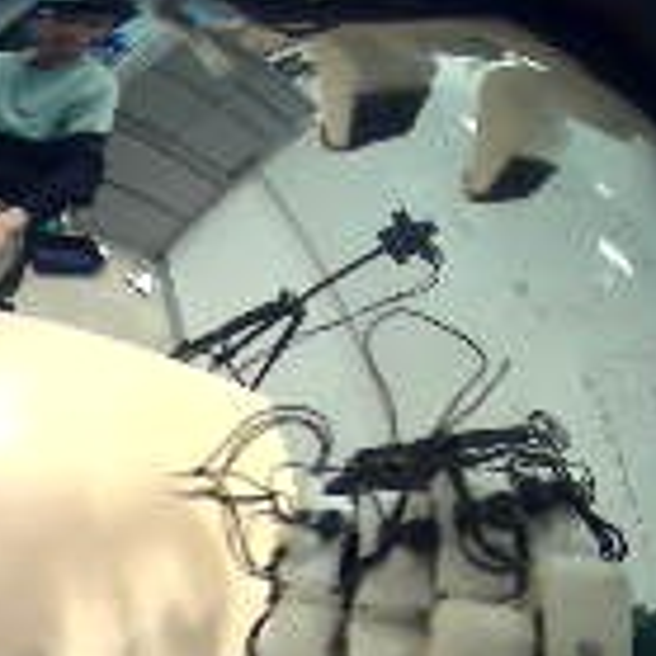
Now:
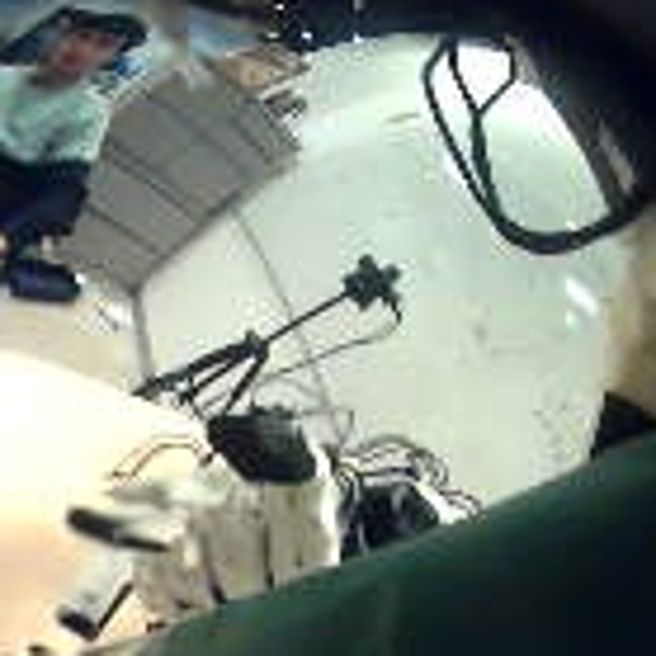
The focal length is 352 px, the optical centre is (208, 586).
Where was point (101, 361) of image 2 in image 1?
[133, 326]
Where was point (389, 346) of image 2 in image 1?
[429, 302]
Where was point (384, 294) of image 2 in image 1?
[421, 250]
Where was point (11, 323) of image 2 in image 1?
[39, 296]
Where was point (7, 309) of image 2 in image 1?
[32, 282]
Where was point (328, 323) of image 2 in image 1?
[363, 279]
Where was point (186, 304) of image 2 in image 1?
[215, 267]
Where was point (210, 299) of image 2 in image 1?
[239, 260]
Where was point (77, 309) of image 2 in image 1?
[103, 278]
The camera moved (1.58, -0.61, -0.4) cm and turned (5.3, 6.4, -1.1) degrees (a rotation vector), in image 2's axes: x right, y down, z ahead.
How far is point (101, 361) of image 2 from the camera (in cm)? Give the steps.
In image 1: (133, 326)
Lens distortion: too large to triangulate
Estimated depth ≈ 151.6 cm
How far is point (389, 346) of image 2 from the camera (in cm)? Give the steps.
In image 1: (429, 302)
Lens distortion: too large to triangulate
Estimated depth ≈ 94.2 cm
